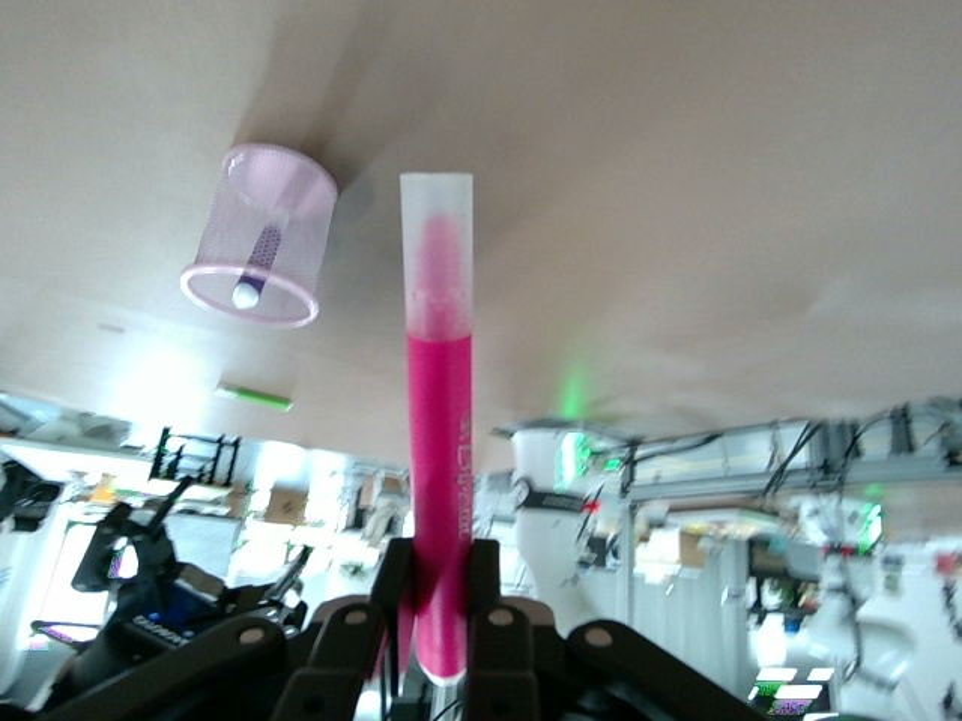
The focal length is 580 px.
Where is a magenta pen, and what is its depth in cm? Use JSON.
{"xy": [436, 199], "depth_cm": 12.2}
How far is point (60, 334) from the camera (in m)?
0.835
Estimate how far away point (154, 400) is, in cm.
117.6
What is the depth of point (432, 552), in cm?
14.3
